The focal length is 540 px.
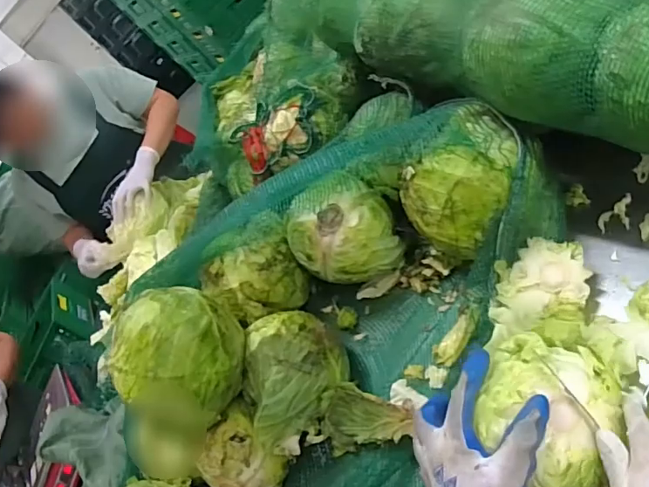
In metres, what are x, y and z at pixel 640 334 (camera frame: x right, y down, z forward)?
(0.311, 0.086, 0.459)

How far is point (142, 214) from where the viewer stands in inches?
46.65

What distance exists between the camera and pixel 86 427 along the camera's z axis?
1.03m

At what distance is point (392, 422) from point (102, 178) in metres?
1.07

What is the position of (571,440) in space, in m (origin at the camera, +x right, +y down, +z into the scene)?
(0.184, 0.150, 0.356)

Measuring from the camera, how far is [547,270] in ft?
1.75

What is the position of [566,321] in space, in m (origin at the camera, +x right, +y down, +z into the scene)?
(0.226, 0.072, 0.463)

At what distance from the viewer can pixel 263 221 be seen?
0.77m

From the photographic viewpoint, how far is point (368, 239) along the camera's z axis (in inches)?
26.68

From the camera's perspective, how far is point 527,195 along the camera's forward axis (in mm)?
538

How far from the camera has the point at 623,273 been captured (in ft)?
1.69

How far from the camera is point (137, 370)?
560 mm

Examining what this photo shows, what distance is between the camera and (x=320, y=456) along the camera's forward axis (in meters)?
0.65
